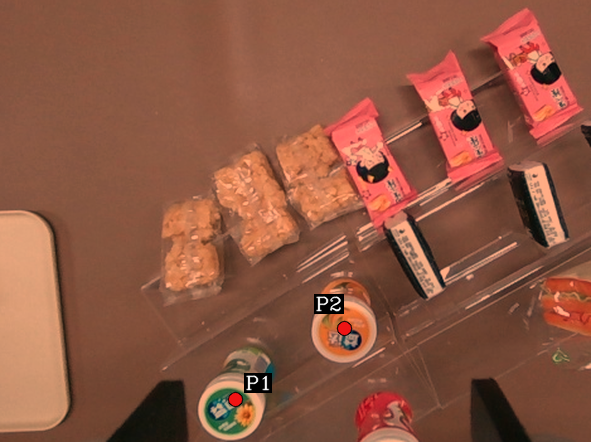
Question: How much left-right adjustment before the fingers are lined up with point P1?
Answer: 10.1 cm to the left

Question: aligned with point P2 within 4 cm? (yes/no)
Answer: no

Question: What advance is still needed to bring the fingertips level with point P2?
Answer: 24.8 cm

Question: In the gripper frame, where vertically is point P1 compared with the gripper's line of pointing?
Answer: 13.5 cm down

